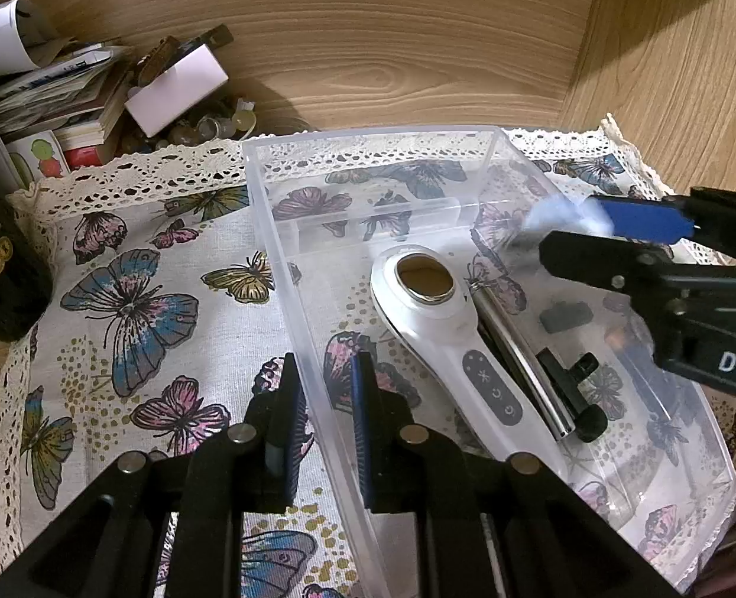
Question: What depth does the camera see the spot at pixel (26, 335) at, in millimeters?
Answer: around 154 millimeters

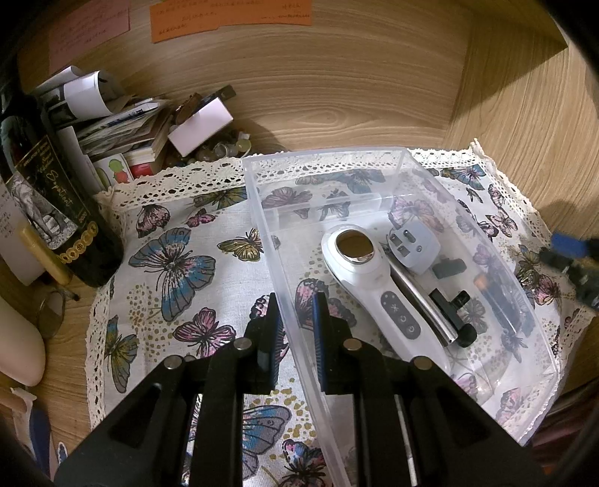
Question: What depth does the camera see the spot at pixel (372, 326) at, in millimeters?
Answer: around 162 millimeters

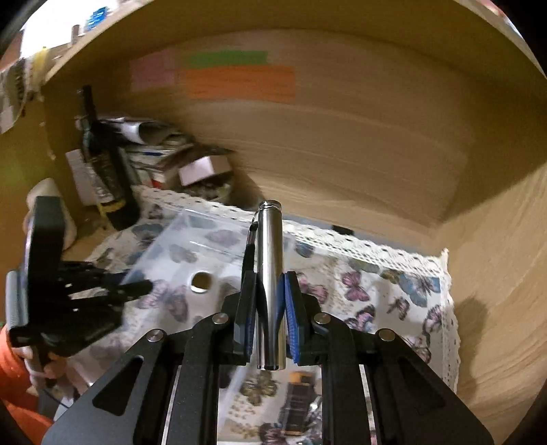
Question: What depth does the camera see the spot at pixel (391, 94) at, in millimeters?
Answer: around 226 millimeters

